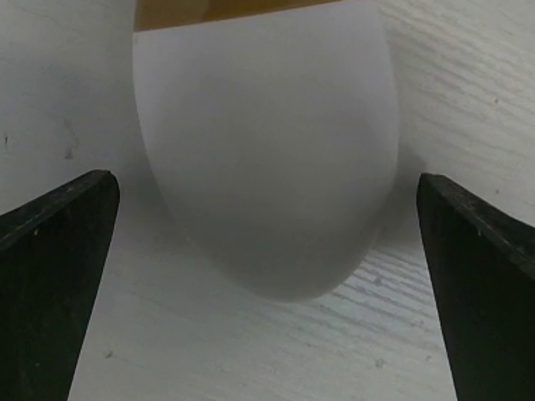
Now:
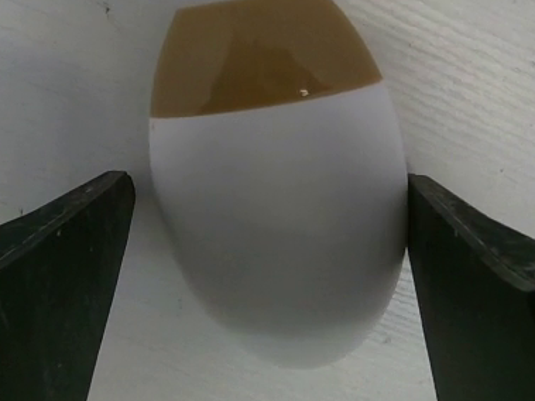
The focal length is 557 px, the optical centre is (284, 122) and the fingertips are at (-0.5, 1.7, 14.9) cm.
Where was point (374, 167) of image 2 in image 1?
[364, 80]
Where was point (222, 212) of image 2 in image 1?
[206, 127]
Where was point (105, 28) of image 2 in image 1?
out of view
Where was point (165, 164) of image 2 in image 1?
[147, 79]
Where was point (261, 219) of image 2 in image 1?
[246, 134]
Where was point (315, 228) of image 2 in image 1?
[300, 144]
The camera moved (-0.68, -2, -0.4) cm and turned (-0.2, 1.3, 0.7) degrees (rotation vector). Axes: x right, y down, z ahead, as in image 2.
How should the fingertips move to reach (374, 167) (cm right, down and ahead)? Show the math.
Same point in image 1: (364, 80)
Lens distortion: small
Corrected for the turn = (364, 80) rotated by (0.2, -1.3, -0.7) degrees = (351, 77)
Parallax in y = 77 - 167 = -90 px
Pixels from centre = 77 - 122 = -45 px
Depth = (focal length * move down - pixels from centre * move ahead) / parallax = (557 * (-2) - (-45) * (-0.4)) / (-90) = (-1114 - 18) / (-90) = -1132 / (-90) = 12.6 cm
Right of the camera = (x - centre x) * depth / focal length = (374 - 284) * 12.6 / 557 = 2.0 cm
Down from the camera = (y - centre y) * depth / focal length = (167 - 122) * 12.6 / 557 = 1.0 cm
From the fingertips = (right, down, depth) - fingertips = (2.0, 1.0, 12.6) - (-0.5, 1.7, 14.9) = (2.5, -0.7, -2.3) cm
Is that point where the fingertips would close? no
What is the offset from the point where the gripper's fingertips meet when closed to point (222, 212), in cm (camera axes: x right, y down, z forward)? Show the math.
Same point in image 1: (206, 127)
Lens distortion: small
Corrected for the turn = (206, 127) rotated by (0.2, -1.3, -0.7) degrees = (193, 126)
Parallax in y = 126 - 212 = -86 px
Pixels from centre = 126 - 122 = 4 px
Depth = (focal length * move down - pixels from centre * move ahead) / parallax = (557 * (-2) - 4 * (-0.4)) / (-86) = (-1114 - (-1.6)) / (-86) = -1112.4 / (-86) = 12.9 cm
Right of the camera = (x - centre x) * depth / focal length = (222 - 284) * 12.9 / 557 = -1.4 cm
Down from the camera = (y - centre y) * depth / focal length = (212 - 122) * 12.9 / 557 = 2.1 cm
From the fingertips = (right, down, depth) - fingertips = (-1.4, 2.1, 12.9) - (-0.5, 1.7, 14.9) = (-0.9, 0.4, -2.0) cm
Is that point where the fingertips would close? maybe
